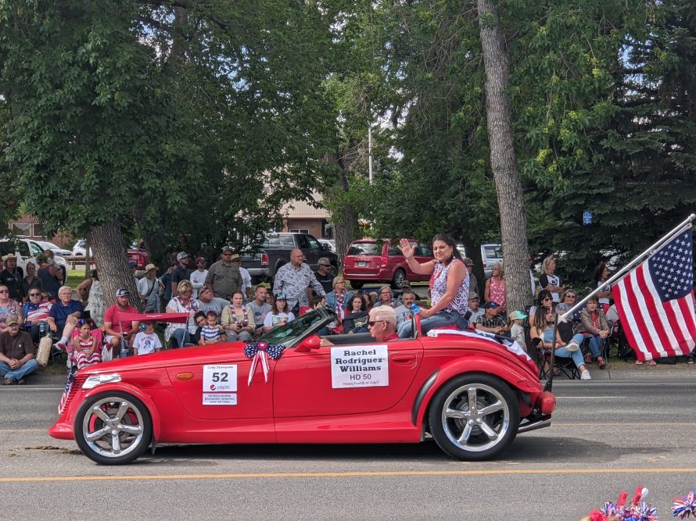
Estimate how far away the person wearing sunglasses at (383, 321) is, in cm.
952.3
